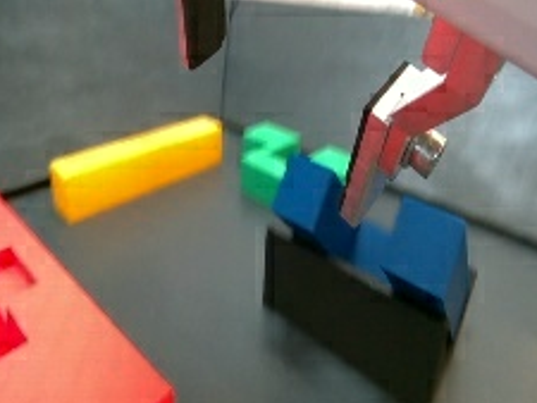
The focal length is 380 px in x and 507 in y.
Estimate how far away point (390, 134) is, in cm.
10.1
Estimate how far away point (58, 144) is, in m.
0.42
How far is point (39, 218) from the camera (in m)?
0.36
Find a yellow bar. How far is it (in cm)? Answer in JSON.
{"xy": [87, 182], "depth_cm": 35.6}
